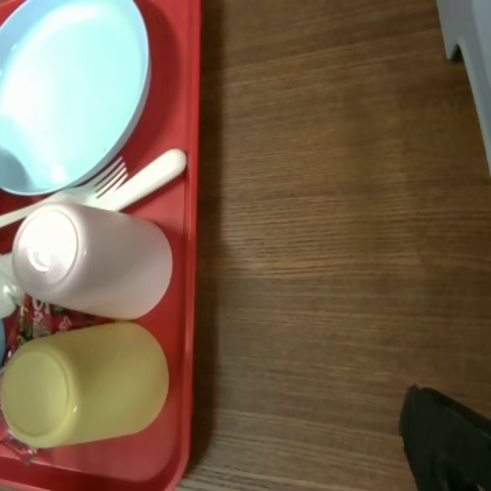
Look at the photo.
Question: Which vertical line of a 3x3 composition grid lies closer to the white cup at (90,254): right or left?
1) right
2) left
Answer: 2

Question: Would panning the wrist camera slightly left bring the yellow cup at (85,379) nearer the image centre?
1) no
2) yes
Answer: 2

